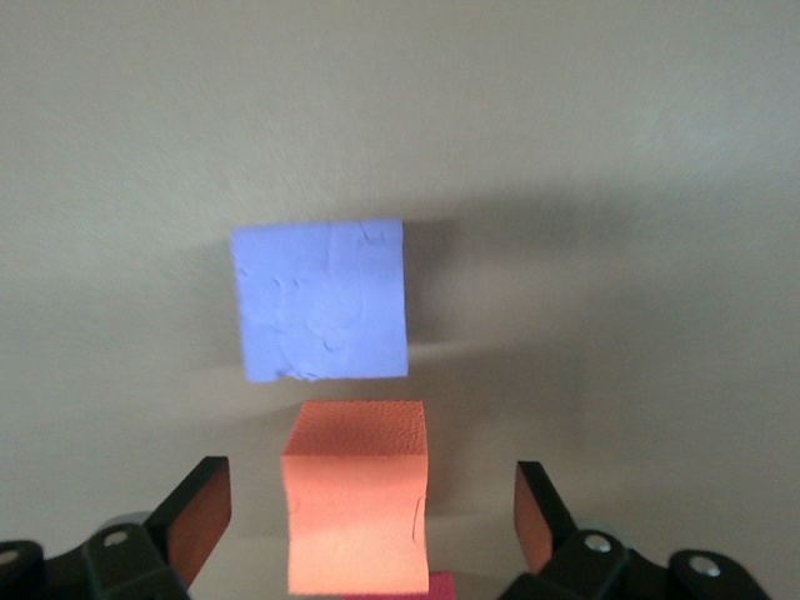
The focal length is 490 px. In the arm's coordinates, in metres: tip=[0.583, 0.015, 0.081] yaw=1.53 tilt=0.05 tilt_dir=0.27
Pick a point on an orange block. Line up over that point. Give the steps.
Orange block: at (356, 513)
Spot straight below the gripper: (377, 450)
Offset right in the picture ≈ -0.008 m
Offset up in the picture ≈ -0.023 m
Picture right, in the arm's axes = (cos(yaw), sin(yaw)) = (cos(1.53), sin(1.53)) = (0.041, 0.999)
Picture up, in the arm's axes = (-sin(yaw), cos(yaw)) = (-0.999, 0.041)
Move = offset right * picture right + offset up * picture up = -0.008 * (0.041, 0.999) + (-0.023) * (-0.999, 0.041) = (0.023, -0.009) m
New position = tip + move = (0.583, 0.015) + (0.023, -0.009) = (0.606, 0.006) m
Length of the move = sqrt(0.023^2 + (-0.009)^2) = 0.025 m
Lined up before the move (within 0.02 m)? 0.025 >= 0.02, so no
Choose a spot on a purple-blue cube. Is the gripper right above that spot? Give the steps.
Purple-blue cube: at (323, 301)
Spot straight below the gripper: (377, 450)
Offset right in the picture ≈ -0.019 m
Offset up in the picture ≈ 0.061 m
Picture right, in the arm's axes = (cos(yaw), sin(yaw)) = (cos(1.53), sin(1.53)) = (0.041, 0.999)
Picture up, in the arm's axes = (-sin(yaw), cos(yaw)) = (-0.999, 0.041)
Move = offset right * picture right + offset up * picture up = -0.019 * (0.041, 0.999) + 0.061 * (-0.999, 0.041) = (-0.062, -0.016) m
New position = tip + move = (0.583, 0.015) + (-0.062, -0.016) = (0.521, -0.001) m
Length of the move = sqrt((-0.062)^2 + (-0.016)^2) = 0.064 m
Lined up (within 0.02 m)? 0.064 >= 0.02, so no
